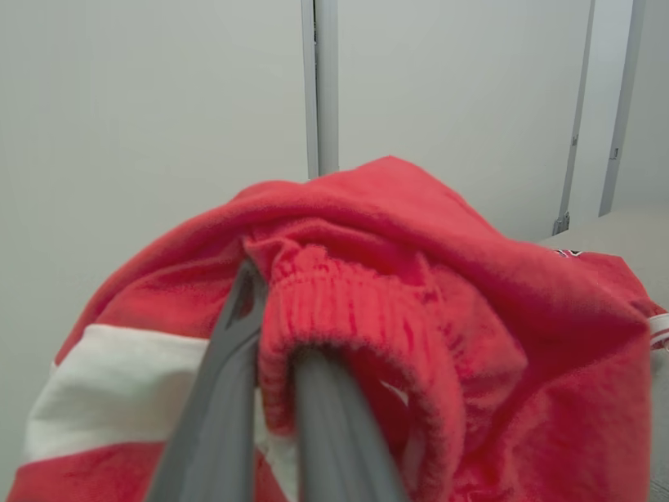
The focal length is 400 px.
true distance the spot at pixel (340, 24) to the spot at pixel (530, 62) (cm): 68.4
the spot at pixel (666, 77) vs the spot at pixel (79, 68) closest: spot at pixel (79, 68)
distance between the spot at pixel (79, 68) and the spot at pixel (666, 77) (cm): 141.9
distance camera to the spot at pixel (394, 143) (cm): 88.7
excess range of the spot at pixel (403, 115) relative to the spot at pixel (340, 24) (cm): 17.0
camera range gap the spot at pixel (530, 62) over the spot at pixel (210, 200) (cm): 50.1
